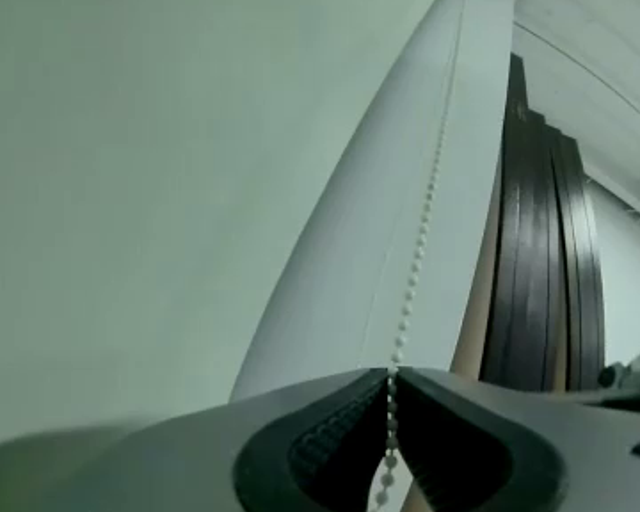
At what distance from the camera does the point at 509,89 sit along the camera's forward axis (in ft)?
1.352

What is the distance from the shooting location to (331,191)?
0.305 metres

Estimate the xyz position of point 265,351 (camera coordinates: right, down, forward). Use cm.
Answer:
(-5.6, 9.5, 26.9)

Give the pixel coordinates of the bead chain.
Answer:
[392,388]

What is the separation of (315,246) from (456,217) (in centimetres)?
17.4

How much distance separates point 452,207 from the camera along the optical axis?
0.984ft

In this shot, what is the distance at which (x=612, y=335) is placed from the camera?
1.197 meters

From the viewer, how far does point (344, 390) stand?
91 mm

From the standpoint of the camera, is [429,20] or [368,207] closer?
[368,207]

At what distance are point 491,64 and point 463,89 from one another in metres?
0.132

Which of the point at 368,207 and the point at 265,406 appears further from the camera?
the point at 368,207

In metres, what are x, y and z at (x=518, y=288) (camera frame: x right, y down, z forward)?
(0.300, 0.057, 0.339)

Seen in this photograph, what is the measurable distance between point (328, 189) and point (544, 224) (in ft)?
1.692

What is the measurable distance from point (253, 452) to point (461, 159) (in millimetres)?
376

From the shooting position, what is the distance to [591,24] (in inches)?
25.73

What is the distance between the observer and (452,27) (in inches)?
15.55

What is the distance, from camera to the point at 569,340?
0.403 meters

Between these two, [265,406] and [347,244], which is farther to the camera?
[347,244]
